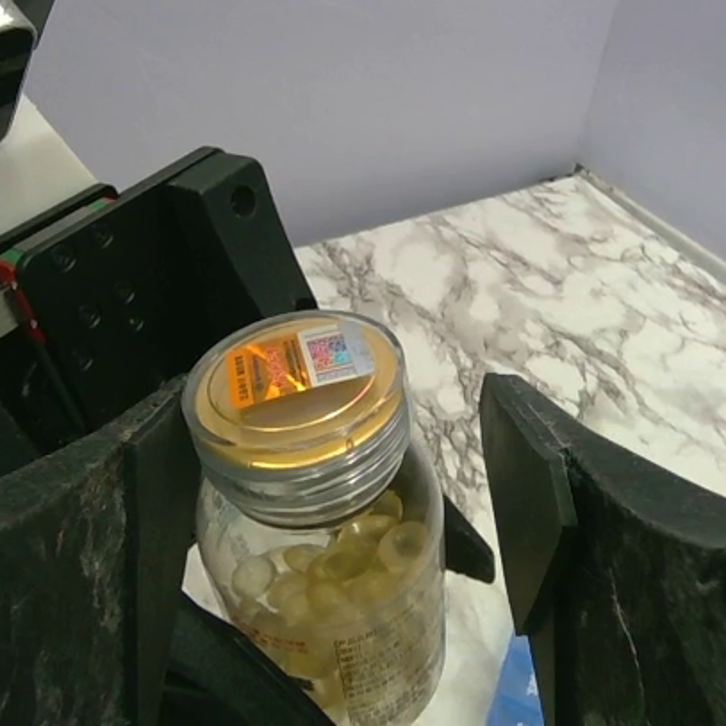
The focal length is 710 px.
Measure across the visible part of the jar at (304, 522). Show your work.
Actual size ≈ 4.7 cm
Opposite edges: (199, 534), (441, 507)
Size in the image = √((441 − 199)² + (534 − 507)²) = 244 px
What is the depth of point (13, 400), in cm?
15.0
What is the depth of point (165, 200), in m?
0.16
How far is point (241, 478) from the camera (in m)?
0.11
